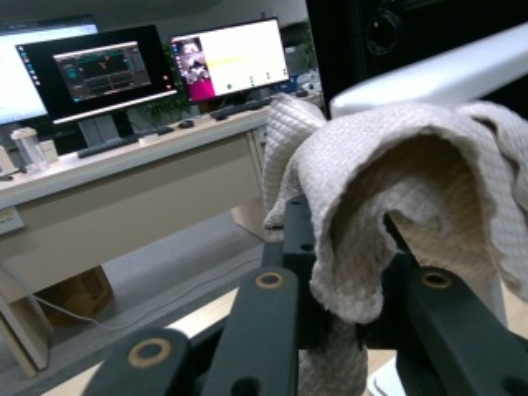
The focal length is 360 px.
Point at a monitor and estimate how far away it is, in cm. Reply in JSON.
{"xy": [230, 56], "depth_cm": 197.0}
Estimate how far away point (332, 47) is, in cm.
154.3
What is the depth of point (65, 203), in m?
1.39
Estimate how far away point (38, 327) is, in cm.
157.5
